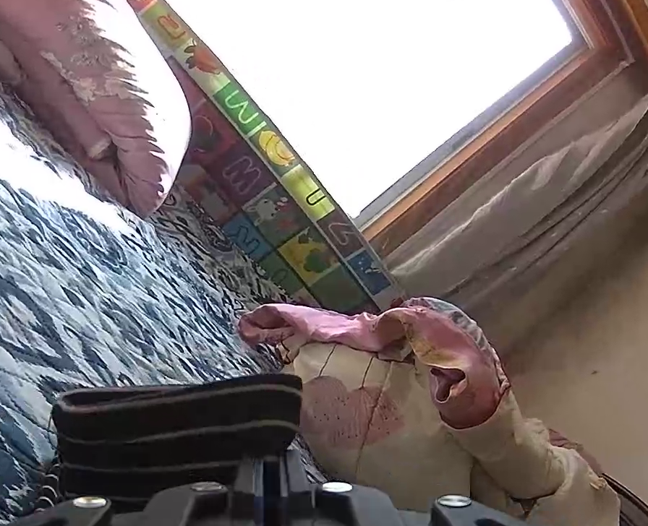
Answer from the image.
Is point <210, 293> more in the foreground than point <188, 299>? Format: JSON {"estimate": false}
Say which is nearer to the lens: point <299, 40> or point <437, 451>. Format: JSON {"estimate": "point <437, 451>"}
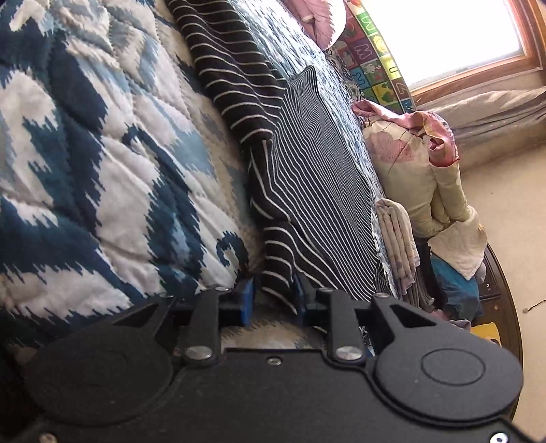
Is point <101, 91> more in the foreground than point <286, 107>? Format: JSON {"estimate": true}
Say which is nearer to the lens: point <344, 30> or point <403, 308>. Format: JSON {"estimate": "point <403, 308>"}
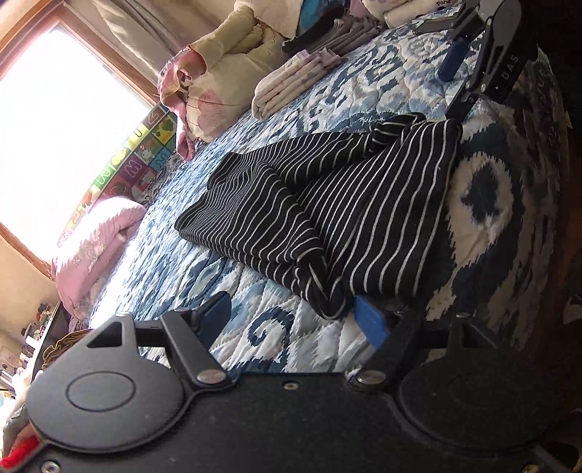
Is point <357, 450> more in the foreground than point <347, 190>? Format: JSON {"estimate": true}
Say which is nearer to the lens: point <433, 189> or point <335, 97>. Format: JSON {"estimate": "point <433, 189>"}
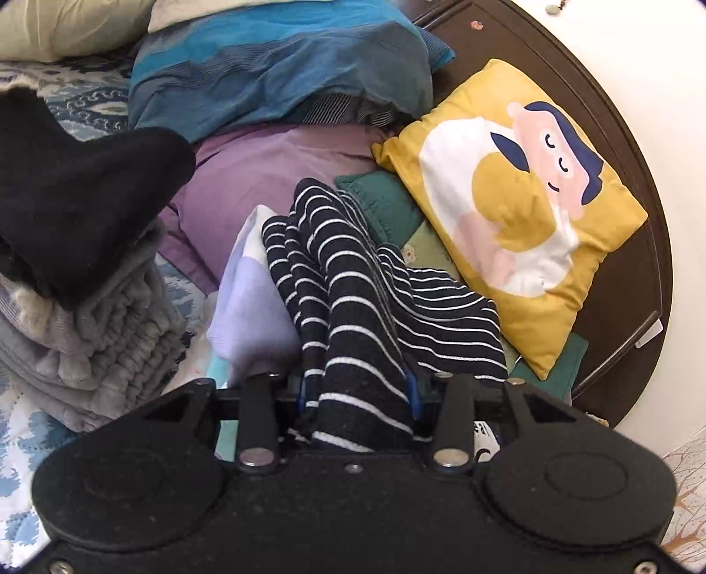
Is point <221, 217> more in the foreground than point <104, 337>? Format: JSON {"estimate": false}
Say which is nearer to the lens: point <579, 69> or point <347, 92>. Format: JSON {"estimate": "point <347, 92>"}
